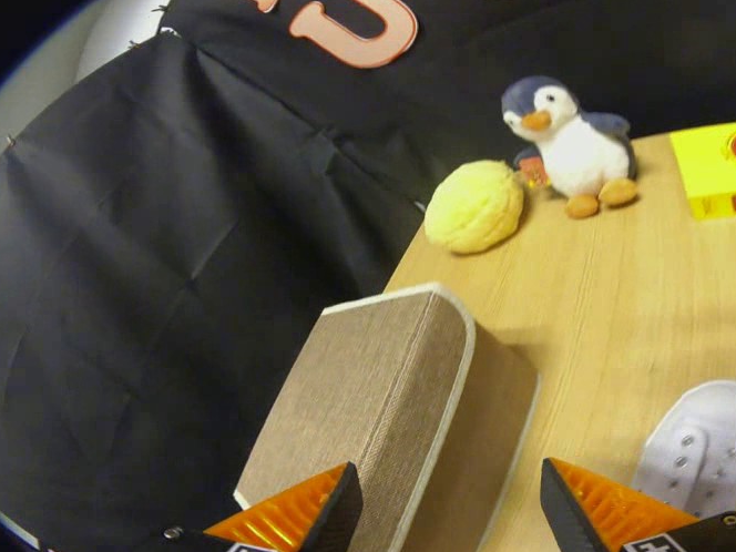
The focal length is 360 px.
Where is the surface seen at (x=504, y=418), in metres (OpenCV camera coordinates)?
(0.115, 0.141, 0.275)

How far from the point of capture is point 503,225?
50.3cm

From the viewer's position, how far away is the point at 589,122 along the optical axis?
0.370 m

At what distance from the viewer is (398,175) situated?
1030 mm

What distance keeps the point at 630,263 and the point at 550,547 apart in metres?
0.353

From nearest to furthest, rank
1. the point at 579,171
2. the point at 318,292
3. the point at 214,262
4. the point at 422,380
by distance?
the point at 422,380 < the point at 579,171 < the point at 214,262 < the point at 318,292

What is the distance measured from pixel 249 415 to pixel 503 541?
2.639 feet

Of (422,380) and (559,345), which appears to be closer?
(422,380)

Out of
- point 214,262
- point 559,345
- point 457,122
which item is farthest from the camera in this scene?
point 214,262

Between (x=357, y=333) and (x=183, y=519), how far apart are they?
964 millimetres

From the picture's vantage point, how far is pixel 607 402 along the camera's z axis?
256mm

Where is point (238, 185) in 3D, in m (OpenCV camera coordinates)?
(-0.375, -0.298, 0.967)

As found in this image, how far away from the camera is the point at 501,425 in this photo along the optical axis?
0.888 ft

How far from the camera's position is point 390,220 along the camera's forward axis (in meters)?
1.095

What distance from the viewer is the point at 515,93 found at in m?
0.394

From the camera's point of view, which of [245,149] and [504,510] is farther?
[245,149]

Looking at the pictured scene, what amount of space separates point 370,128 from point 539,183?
61.6cm

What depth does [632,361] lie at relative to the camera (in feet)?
0.858

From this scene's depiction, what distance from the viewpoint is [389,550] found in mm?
170

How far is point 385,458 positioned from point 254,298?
82.6 cm

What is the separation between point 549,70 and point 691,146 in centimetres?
33.4

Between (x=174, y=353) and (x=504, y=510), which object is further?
(x=174, y=353)

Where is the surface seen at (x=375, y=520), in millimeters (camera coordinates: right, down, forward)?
(-5, 173, 180)
